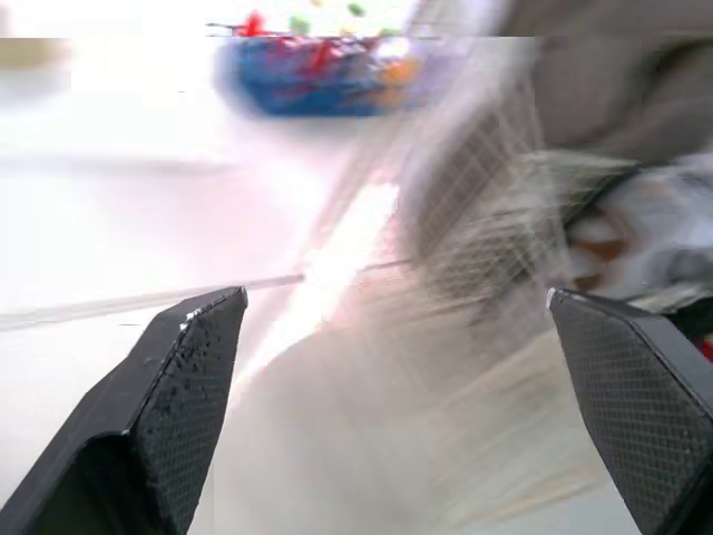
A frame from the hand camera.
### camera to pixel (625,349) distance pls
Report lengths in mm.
74 millimetres

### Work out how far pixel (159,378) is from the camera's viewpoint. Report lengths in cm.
6.2 centimetres

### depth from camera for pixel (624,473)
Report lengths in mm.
74 millimetres

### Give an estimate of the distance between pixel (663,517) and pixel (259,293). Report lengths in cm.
27.8 centimetres

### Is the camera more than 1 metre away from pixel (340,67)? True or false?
False

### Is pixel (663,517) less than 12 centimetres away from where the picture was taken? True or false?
True

